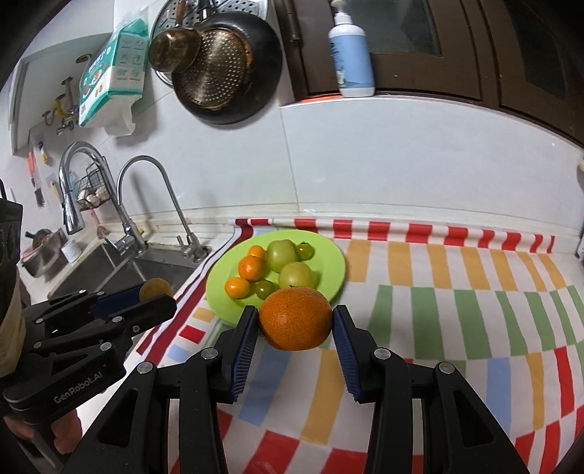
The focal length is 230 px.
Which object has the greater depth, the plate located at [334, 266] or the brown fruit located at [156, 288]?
plate
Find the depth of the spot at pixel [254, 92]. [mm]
286
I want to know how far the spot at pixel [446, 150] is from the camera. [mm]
273
